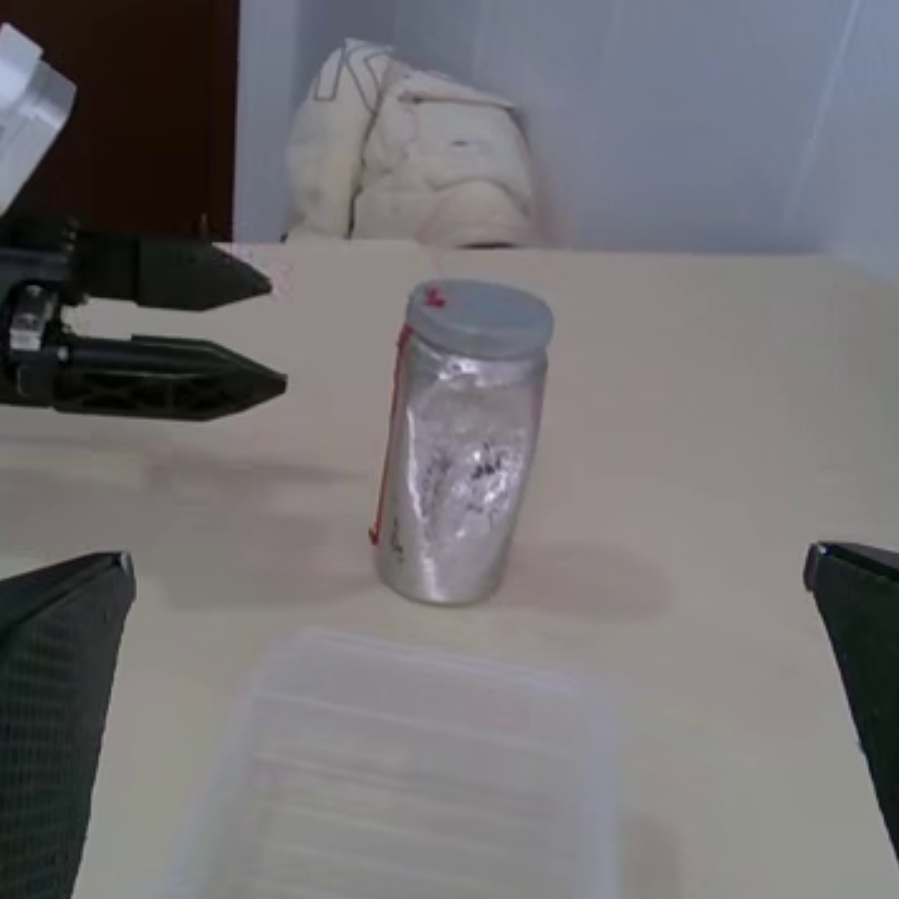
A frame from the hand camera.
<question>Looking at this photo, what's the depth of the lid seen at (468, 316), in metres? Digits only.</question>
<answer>0.335</answer>
